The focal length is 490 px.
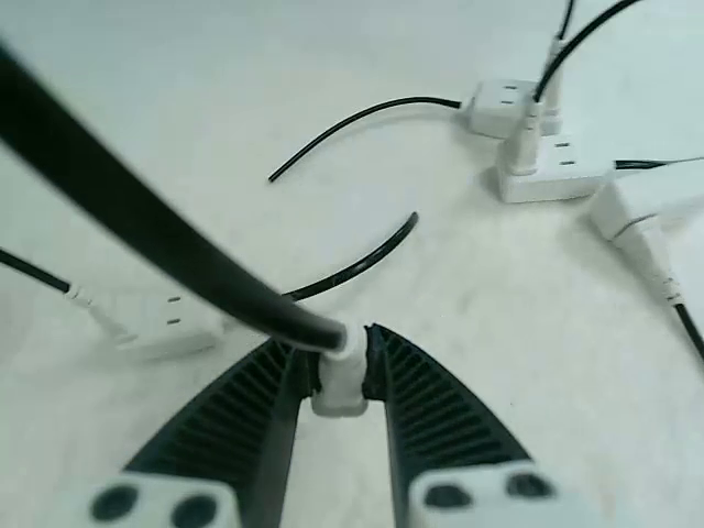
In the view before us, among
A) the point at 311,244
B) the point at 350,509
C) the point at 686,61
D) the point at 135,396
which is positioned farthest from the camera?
the point at 686,61

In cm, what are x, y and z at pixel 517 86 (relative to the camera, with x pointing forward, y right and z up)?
(26.8, 8.3, 9.6)

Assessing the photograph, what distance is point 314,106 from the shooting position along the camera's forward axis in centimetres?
31.3

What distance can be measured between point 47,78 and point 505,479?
0.41 metres

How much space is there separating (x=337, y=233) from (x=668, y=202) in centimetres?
15.5

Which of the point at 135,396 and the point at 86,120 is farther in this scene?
the point at 86,120

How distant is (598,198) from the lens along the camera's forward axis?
0.776 ft

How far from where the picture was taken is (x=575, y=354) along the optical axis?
0.22 metres

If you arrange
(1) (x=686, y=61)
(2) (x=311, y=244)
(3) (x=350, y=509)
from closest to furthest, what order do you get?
1. (3) (x=350, y=509)
2. (2) (x=311, y=244)
3. (1) (x=686, y=61)

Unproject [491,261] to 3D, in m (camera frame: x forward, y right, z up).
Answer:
(0.244, 0.063, 0.002)

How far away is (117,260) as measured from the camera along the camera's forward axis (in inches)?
10.68

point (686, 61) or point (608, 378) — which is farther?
point (686, 61)

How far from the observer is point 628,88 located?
0.945 feet

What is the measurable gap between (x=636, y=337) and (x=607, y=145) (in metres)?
0.11

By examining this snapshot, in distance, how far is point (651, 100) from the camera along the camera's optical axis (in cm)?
28.2

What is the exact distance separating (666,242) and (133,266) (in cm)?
27.0

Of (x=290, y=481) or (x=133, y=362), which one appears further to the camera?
(x=133, y=362)

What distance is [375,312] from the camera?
0.24 meters

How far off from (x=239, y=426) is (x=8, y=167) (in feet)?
1.04

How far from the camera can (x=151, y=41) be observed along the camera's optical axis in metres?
0.37

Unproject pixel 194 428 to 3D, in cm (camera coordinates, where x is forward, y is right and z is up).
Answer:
(9.2, -3.1, -3.0)

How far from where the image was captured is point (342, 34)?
34.5cm
